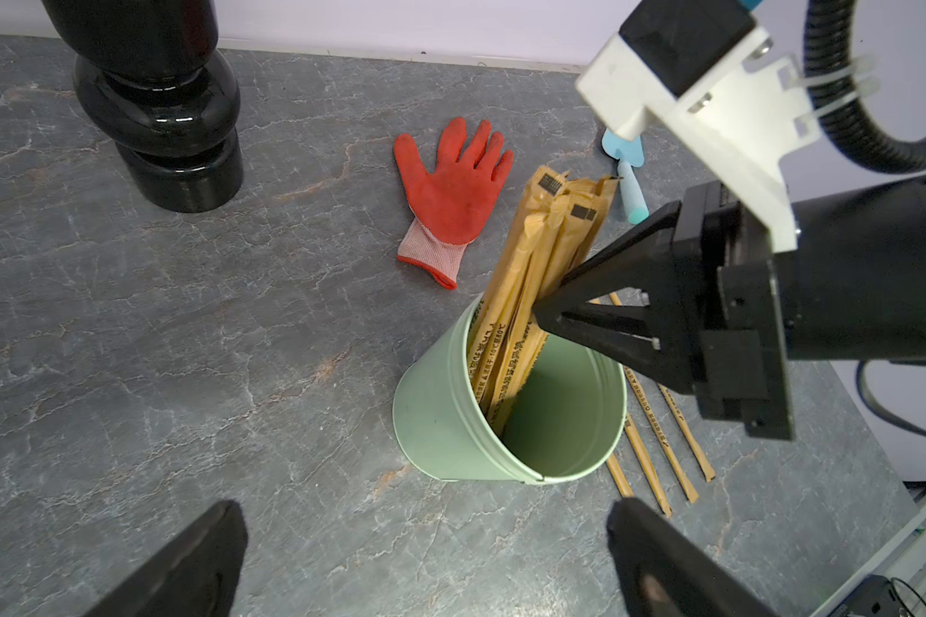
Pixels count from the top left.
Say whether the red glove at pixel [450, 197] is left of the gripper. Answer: no
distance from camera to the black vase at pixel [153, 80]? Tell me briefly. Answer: 23.9 centimeters or so.
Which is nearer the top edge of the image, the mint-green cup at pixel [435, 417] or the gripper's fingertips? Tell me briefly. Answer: The mint-green cup at pixel [435, 417] is closer to the top edge than the gripper's fingertips.
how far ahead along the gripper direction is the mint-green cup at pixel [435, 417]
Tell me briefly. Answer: About 11.4 centimeters, forward only.
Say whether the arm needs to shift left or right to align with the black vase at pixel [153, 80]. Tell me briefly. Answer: Looks like left.
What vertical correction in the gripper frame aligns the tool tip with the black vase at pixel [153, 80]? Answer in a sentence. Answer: Go 9.9 centimeters up.
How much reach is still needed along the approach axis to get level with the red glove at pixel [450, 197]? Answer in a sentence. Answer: That'd be 37.0 centimeters.
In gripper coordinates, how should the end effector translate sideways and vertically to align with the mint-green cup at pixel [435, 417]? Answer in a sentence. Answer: Shift 1.0 centimeters right and 7.2 centimeters down.
